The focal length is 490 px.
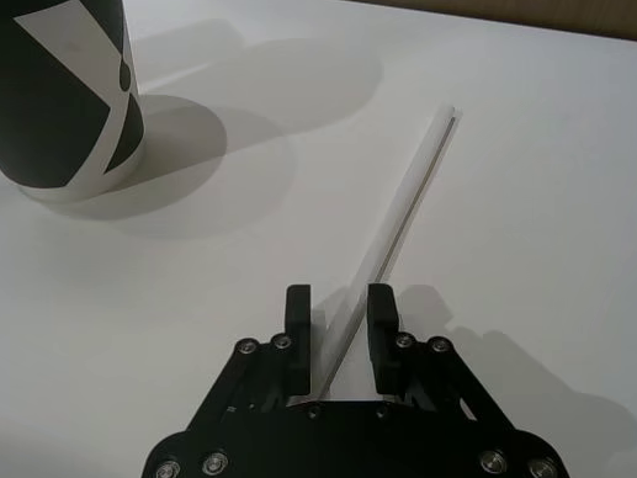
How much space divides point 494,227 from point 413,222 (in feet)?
0.12

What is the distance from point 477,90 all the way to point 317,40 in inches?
4.33

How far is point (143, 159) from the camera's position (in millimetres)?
242

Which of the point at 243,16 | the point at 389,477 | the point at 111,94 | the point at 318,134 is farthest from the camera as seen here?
the point at 243,16

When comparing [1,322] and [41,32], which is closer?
[41,32]

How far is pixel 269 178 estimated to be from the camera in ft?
0.77

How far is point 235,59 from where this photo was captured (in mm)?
306

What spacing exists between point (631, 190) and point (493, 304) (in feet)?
0.35

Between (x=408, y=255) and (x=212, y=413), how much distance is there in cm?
10.7

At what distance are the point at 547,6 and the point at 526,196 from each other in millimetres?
162

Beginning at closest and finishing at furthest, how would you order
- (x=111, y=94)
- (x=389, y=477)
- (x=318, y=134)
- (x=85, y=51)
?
(x=389, y=477) → (x=85, y=51) → (x=111, y=94) → (x=318, y=134)

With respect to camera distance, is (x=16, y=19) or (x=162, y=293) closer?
(x=16, y=19)

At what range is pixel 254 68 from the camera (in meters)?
0.30

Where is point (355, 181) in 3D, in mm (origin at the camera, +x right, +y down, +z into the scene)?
(18, -27, 232)

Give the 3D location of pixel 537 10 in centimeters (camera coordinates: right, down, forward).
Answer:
(14.3, -15.0, 31.5)

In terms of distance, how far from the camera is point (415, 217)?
217mm

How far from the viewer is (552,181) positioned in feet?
0.78

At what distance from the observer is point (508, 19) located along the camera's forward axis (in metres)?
0.33

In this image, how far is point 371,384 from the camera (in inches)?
6.72

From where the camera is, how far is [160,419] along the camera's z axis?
157mm

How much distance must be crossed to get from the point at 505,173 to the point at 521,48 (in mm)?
124

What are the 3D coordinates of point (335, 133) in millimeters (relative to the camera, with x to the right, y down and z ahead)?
(9, -56, 257)

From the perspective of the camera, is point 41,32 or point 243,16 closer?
point 41,32
